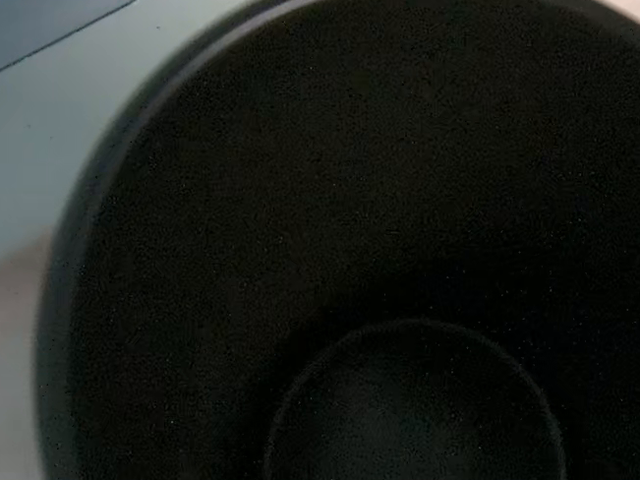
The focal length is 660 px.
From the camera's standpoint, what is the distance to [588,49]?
8.3 centimetres

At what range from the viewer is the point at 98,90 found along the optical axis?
8.13 inches

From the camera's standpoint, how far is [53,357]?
0.069 m

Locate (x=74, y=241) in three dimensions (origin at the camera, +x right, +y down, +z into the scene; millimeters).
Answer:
(-23, 1, 74)

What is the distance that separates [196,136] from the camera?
8.5 cm

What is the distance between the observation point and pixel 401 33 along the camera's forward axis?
88 mm

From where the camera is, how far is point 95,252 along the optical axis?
75 millimetres

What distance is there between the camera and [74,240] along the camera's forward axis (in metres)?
0.074

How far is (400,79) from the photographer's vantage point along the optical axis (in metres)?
0.092

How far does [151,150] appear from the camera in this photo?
0.265 feet
